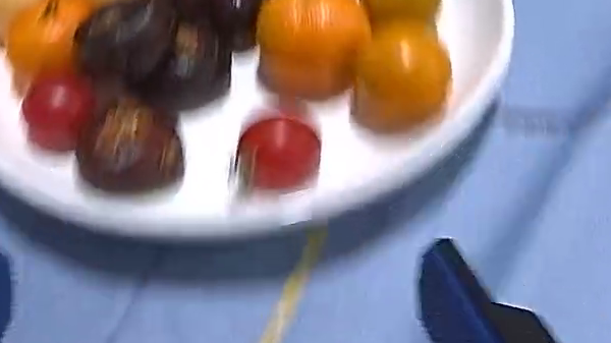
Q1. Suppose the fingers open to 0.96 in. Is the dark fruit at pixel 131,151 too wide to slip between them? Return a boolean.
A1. True

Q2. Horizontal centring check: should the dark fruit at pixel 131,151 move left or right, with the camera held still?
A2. Right

